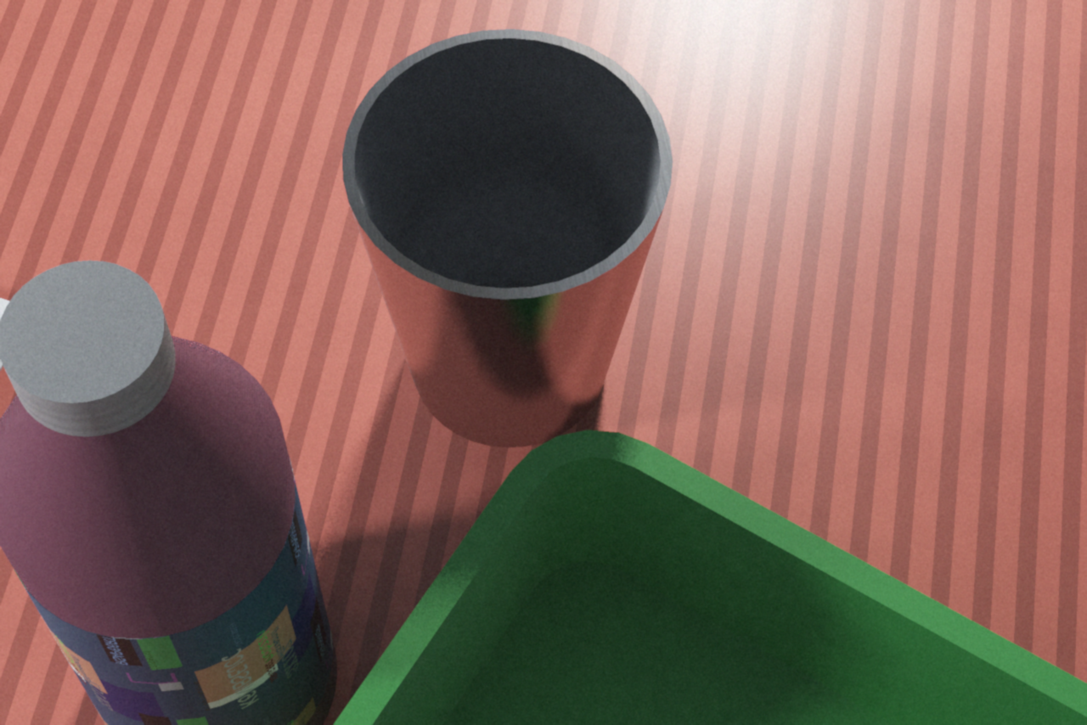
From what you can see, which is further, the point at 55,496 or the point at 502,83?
the point at 502,83

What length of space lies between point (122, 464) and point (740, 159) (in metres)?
0.280

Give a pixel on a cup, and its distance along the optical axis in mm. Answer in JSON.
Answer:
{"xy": [506, 210], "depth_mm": 529}

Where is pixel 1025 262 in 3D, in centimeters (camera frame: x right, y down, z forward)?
(14.5, -3.0, 56.3)

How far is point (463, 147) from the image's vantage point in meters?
0.504

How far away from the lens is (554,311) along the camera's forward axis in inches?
17.66

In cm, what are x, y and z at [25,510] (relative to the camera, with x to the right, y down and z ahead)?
(-10.1, 2.9, 36.6)

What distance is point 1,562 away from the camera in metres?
0.512

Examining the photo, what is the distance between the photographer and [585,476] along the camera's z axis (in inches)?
18.29

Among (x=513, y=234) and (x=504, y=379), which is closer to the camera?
(x=504, y=379)

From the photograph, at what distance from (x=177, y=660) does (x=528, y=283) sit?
0.191 m

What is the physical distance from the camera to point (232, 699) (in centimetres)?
42.9

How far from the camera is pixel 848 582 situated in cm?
44.0

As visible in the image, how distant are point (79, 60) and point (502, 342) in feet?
0.702

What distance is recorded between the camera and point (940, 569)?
51.4 cm

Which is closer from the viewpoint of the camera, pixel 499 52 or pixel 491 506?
pixel 491 506

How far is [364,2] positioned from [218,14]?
47 mm

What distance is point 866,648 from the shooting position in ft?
1.514
